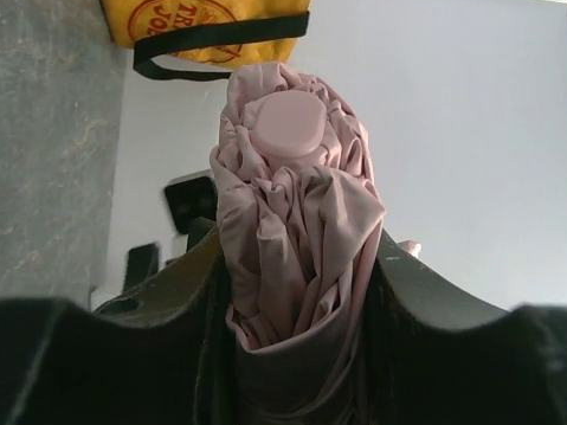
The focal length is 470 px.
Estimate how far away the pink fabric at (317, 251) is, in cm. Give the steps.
Physical size ≈ 3.1 cm
Opposite edges: (226, 261), (376, 245)
Size in pixels = √((376 - 226)² + (261 - 245)²) = 151 px
Depth = focal length · physical size / size in pixels = 470 · 3.1 / 151 = 9.6 cm
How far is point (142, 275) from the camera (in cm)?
29.8
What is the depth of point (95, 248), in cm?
67.1
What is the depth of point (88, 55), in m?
0.578
